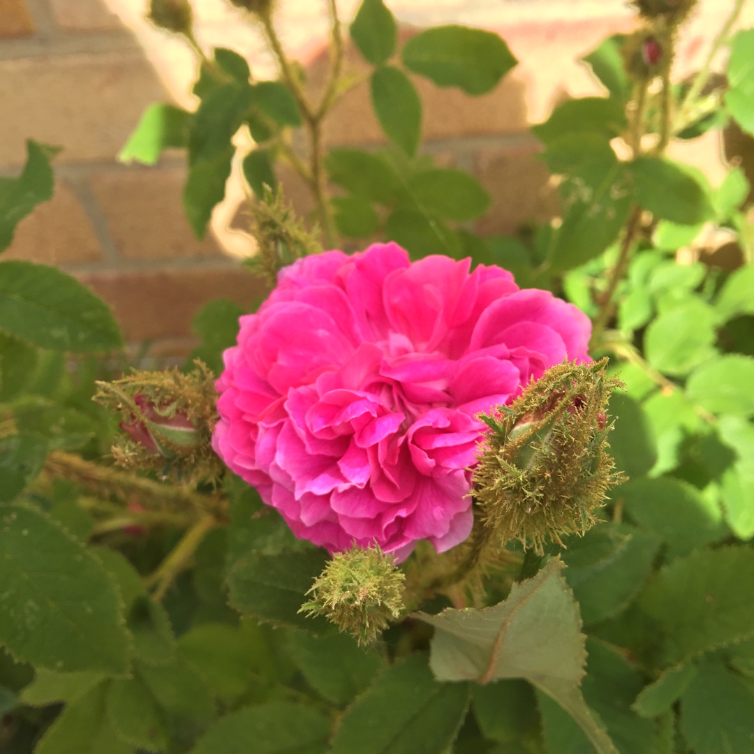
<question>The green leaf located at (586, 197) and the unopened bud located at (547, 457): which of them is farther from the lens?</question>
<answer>The green leaf.</answer>
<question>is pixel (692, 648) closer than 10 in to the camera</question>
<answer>Yes.</answer>
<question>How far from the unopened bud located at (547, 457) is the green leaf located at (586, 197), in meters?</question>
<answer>Approximately 0.145 m.</answer>
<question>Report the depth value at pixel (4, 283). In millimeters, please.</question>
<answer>Approximately 225 mm.</answer>
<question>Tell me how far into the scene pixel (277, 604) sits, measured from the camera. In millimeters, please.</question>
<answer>Approximately 176 mm.</answer>
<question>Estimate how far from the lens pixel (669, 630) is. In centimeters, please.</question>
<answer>Approximately 21.8 cm.</answer>
